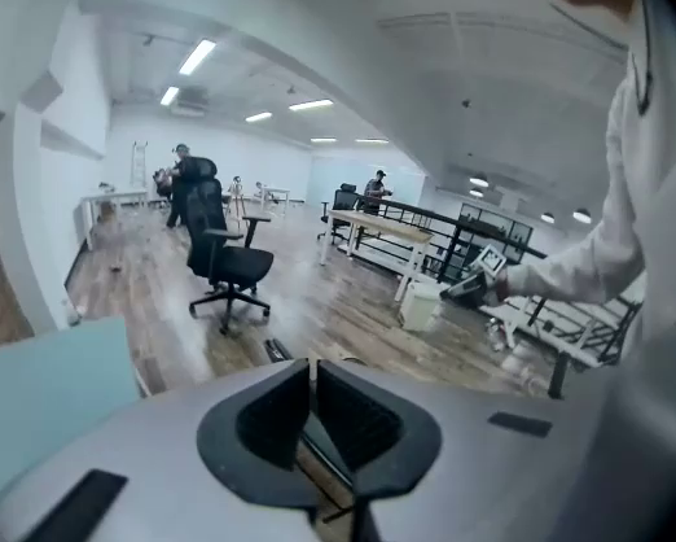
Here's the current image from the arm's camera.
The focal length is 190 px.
### please estimate depth for the surface at (371, 254)
Answer in a sentence.
The depth is 3.33 meters.

### please estimate depth for the surface at (290, 307)
Answer in a sentence.
The depth is 1.72 meters.

### please estimate depth for the surface at (280, 276)
Answer in a sentence.
The depth is 2.19 meters.

### please estimate depth for the surface at (372, 306)
Answer in a sentence.
The depth is 2.05 meters.

### please estimate depth for the surface at (156, 313)
Answer in a sentence.
The depth is 1.14 meters.

### please estimate depth for the surface at (146, 129)
Answer in a sentence.
The depth is 3.28 meters.

### Estimate, in the real 3D scene, the distance from the surface at (280, 276) to the surface at (146, 129). Tell me briefly.
Looks like 6.53 meters.

### How far does the camera sit from the surface at (292, 176)? Tell me briefly.
Approximately 5.97 meters.

